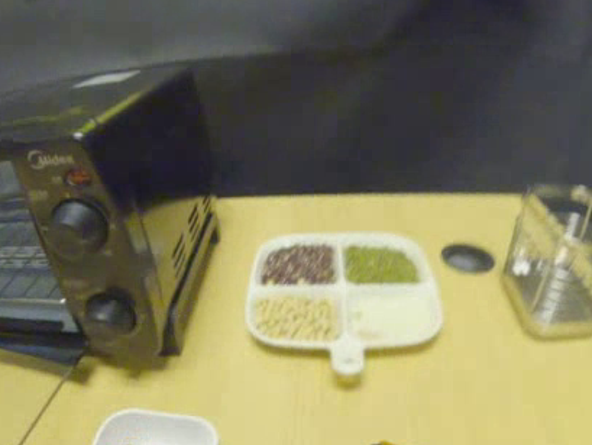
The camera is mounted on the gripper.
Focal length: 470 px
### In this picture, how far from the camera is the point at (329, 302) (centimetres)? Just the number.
37.6

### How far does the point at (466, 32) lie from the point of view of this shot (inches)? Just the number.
21.9

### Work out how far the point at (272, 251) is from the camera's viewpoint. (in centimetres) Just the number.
45.8

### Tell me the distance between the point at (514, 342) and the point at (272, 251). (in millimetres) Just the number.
247

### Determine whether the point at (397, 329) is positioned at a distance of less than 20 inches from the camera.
yep

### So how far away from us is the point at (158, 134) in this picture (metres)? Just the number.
0.333

